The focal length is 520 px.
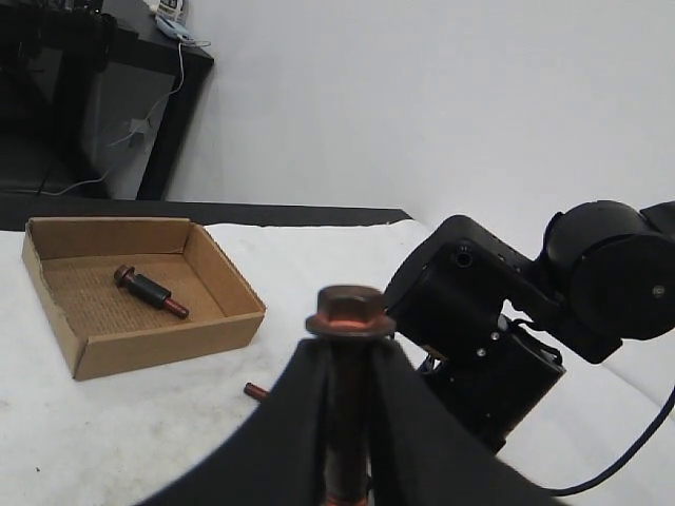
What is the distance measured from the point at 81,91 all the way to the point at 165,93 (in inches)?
24.10

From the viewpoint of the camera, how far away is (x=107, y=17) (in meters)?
1.170

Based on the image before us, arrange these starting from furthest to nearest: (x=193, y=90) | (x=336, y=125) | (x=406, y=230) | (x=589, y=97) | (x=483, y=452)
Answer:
(x=193, y=90) → (x=336, y=125) → (x=406, y=230) → (x=589, y=97) → (x=483, y=452)

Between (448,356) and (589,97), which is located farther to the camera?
(589,97)

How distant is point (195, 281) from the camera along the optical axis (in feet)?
1.720

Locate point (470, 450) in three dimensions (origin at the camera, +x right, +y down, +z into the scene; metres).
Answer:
(0.019, 0.031, 0.073)

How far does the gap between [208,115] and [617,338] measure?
133.0 centimetres

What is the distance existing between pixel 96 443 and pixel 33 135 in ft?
6.295

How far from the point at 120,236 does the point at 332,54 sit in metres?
0.726

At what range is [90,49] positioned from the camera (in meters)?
1.175

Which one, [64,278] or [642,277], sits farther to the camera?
[64,278]

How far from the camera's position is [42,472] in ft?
1.013

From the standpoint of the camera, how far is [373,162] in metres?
1.027

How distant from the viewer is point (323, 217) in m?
0.800

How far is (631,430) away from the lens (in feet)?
2.054

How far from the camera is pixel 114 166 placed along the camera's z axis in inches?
67.53

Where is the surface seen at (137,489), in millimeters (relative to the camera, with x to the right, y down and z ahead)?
(-124, 160, 324)

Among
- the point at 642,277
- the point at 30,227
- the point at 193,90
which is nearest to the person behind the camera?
the point at 642,277

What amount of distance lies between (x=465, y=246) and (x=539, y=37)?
641 mm

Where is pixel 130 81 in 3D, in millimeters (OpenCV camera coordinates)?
(-634, -453, 1599)

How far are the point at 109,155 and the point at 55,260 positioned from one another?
1.398m

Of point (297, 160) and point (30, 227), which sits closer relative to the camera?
point (30, 227)

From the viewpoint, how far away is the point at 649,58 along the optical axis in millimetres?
675
